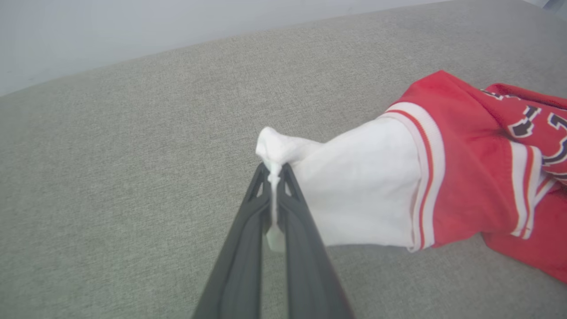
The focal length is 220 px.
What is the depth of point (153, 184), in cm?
18.6
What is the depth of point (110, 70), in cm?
28.6
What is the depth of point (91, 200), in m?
0.181
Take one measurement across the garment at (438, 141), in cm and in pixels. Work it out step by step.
Actual size ~ 11.7 cm
Opposite edges: (421, 248), (449, 74)
Size in pixels = sqrt((449 - 421)**2 + (248 - 74)**2) = 176 px
